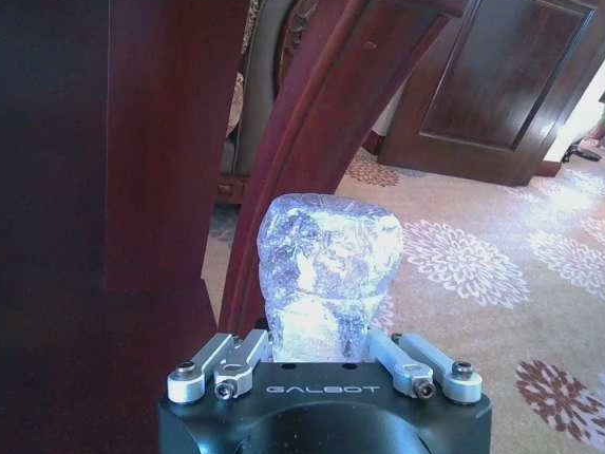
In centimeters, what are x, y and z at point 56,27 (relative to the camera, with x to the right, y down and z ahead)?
(-31.8, -25.8, 52.2)

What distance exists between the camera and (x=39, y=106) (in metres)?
0.562

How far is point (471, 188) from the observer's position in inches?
76.38

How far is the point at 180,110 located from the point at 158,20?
126 mm

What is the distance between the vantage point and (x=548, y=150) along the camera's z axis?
6.788ft

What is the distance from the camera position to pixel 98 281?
74.2cm

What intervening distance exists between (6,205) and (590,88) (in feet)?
8.239

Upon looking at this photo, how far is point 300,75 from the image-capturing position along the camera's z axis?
27.3cm

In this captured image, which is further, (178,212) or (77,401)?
(178,212)

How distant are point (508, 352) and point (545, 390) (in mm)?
111

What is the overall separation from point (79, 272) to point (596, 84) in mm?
2520

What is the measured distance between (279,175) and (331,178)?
0.150 feet

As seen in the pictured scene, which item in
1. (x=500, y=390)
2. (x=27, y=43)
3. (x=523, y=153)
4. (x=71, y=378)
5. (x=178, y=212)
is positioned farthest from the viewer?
(x=523, y=153)

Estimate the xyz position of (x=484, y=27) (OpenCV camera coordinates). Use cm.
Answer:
(71.6, -78.6, 165.0)

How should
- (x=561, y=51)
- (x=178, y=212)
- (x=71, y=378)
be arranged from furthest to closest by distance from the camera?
(x=561, y=51) → (x=178, y=212) → (x=71, y=378)

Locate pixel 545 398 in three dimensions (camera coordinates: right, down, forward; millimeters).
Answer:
(546, 387, 936)

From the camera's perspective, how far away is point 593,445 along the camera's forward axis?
0.864 meters

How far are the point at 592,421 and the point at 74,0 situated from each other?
1.241m

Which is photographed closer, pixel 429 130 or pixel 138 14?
pixel 138 14

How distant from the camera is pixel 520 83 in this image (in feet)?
5.993

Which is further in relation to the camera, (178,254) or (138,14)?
(178,254)

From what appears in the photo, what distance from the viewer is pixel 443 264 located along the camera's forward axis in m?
1.301

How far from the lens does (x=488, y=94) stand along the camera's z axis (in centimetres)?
182.7
